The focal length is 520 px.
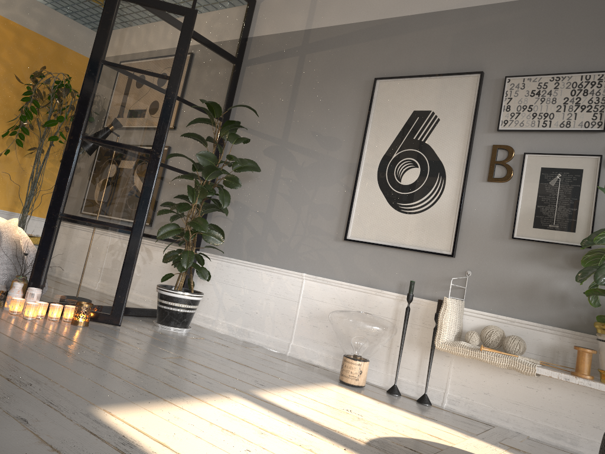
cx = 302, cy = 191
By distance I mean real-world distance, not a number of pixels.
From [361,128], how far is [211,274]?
1.78m

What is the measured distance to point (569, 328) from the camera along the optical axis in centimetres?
283

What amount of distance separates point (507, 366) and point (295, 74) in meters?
2.80

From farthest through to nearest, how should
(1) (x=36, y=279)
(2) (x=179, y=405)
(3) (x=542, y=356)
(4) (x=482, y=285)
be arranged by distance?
1. (1) (x=36, y=279)
2. (4) (x=482, y=285)
3. (3) (x=542, y=356)
4. (2) (x=179, y=405)

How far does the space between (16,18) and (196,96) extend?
282 centimetres

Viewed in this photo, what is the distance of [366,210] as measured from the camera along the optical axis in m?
3.70

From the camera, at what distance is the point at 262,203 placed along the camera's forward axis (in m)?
4.31

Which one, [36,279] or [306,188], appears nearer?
[36,279]

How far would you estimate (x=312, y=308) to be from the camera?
3.80 metres

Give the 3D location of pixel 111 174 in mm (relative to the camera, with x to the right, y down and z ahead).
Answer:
(-1321, -119, 3624)

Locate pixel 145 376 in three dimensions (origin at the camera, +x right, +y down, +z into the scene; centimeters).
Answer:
(-73, 86, 244)

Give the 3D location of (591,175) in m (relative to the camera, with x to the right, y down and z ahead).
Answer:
(1.62, -0.09, 2.92)

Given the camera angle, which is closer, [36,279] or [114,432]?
[114,432]

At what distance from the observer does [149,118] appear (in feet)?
12.2

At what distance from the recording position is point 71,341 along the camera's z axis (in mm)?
2831

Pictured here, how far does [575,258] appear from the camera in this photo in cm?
289

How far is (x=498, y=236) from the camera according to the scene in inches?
124

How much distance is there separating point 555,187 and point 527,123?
0.44 metres

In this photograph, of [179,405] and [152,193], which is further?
[152,193]

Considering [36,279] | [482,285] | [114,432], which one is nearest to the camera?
[114,432]

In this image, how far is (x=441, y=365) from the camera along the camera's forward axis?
125 inches

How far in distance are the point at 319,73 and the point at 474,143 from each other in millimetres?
1477

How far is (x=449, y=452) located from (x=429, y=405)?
2.85 ft
